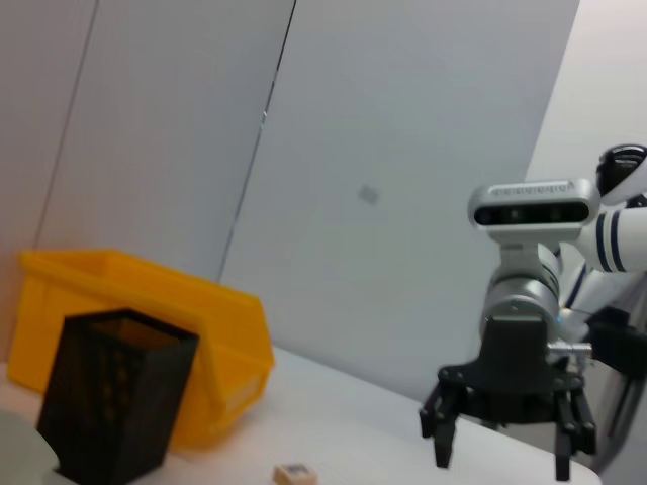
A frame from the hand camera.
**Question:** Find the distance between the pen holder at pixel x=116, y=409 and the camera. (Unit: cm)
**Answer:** From the lens, the pen holder at pixel x=116, y=409 is about 43.3 cm away.

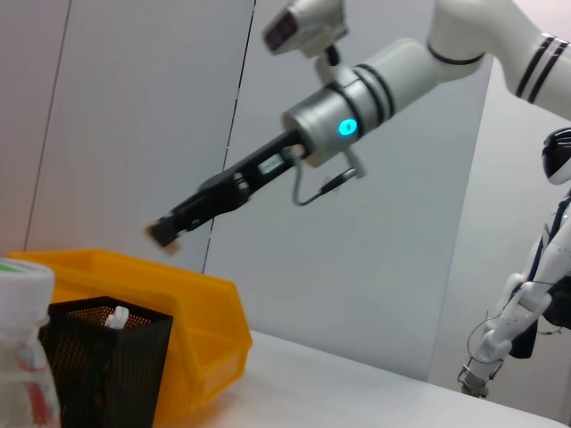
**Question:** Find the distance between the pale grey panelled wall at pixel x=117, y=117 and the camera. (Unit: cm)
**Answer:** From the lens, the pale grey panelled wall at pixel x=117, y=117 is about 68.3 cm away.

